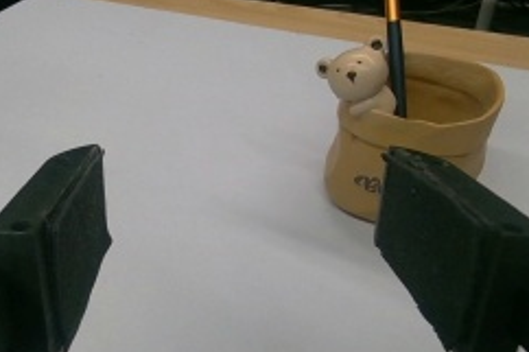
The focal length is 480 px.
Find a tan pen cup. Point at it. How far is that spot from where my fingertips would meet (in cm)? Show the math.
Where the fingertips would meet: at (242, 195), depth ≈ 11.2 cm
Tan pen cup: at (455, 88), depth ≈ 26.1 cm
Forward = object depth − fingertip depth = 26.1 − 11.2 = 14.9 cm
Right of the fingertips ≈ 13.0 cm
Down from the fingertips ≈ -5.0 cm
Distance = √(forward² + right² + down²) = √(14.9² + 13.0² + (-5.0)²) = 20.4 cm
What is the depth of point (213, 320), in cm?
24.6
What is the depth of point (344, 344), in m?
0.225
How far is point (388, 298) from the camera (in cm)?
24.0
